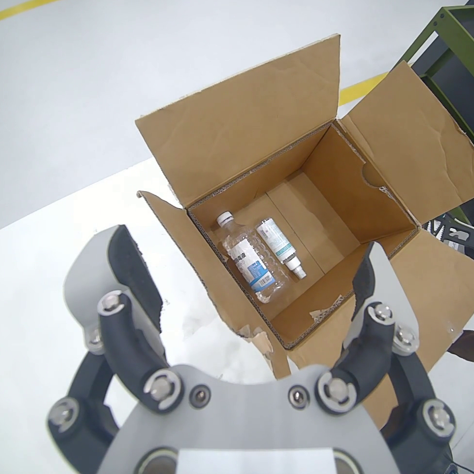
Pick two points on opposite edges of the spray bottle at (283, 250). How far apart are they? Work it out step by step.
Physical size ≈ 14.0 cm
Opposite edges: (262, 221), (304, 277)
Apparent size = √((304 - 262)² + (277 - 221)²) = 70 px
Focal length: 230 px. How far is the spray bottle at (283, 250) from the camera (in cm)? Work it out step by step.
Distance from the camera = focal length · physical size / apparent size = 230 · 14.0 / 70 = 46.0 cm
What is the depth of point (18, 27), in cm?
115.2
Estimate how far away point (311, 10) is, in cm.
164.0
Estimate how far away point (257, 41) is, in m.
1.45
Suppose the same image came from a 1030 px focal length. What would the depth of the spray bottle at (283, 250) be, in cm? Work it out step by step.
Distance from the camera = focal length · physical size / apparent size = 1030 · 14.0 / 70 = 206.0 cm
